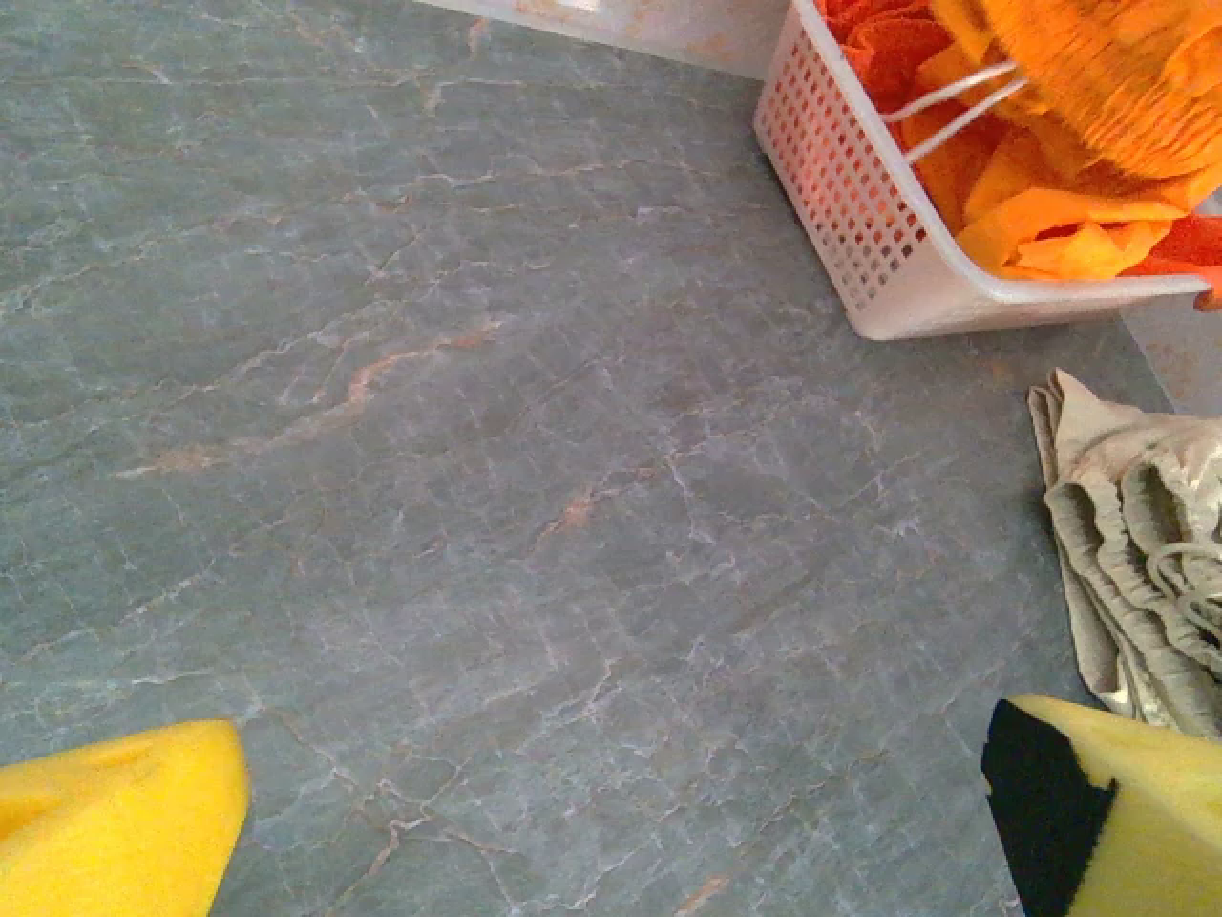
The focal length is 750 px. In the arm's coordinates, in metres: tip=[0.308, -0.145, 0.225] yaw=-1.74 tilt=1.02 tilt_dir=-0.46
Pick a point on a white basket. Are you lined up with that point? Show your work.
White basket: pixel (905, 281)
Spot straight below the gripper: (360, 825)
Gap right in the image ≈ 0.250 m
Gap up in the image ≈ 0.282 m
Image right, in the arm's axes = (cos(yaw), sin(yaw)) = (cos(-1.74), sin(-1.74)) = (-0.168, -0.986)
Image up, in the arm's axes = (-sin(yaw), cos(yaw)) = (0.986, -0.168)
Move = gap right · image right + gap up · image up = 0.250 · (-0.168, -0.986) + 0.282 · (0.986, -0.168) = (0.236, -0.294) m
Target = tip + move = (0.308, -0.145) + (0.236, -0.294) = (0.544, -0.439) m
Distance to move = √(0.236² + (-0.294)²) = 0.377 m
Lined up (within 0.02 m)? 0.377 ≥ 0.02, so no
